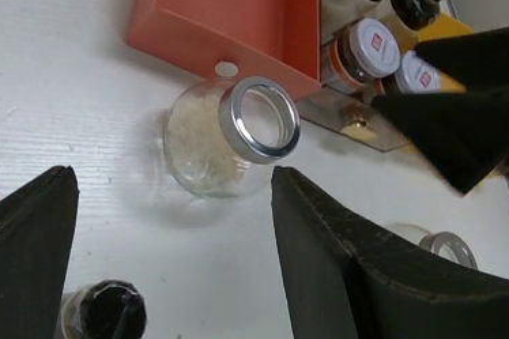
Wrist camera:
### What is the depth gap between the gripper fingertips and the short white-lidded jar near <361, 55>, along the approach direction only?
approximately 29.2 cm

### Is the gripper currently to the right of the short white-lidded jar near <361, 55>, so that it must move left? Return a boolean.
false

